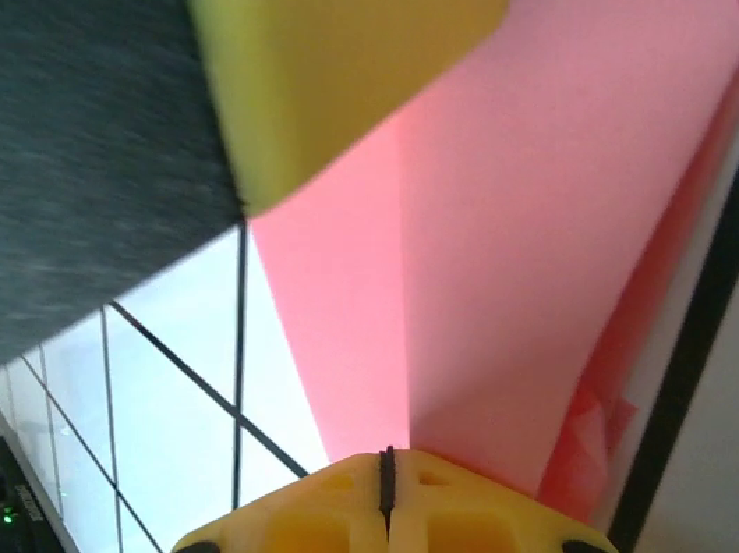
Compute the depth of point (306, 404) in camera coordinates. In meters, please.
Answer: I'd say 0.130 meters.
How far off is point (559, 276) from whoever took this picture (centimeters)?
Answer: 7.8 centimeters, roughly.
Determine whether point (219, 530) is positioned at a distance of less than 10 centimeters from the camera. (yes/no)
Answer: yes
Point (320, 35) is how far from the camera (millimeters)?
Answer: The camera is 43 millimeters from point (320, 35).
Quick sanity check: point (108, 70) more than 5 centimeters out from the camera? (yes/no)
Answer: no
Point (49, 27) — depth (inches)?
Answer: Approximately 1.5 inches.
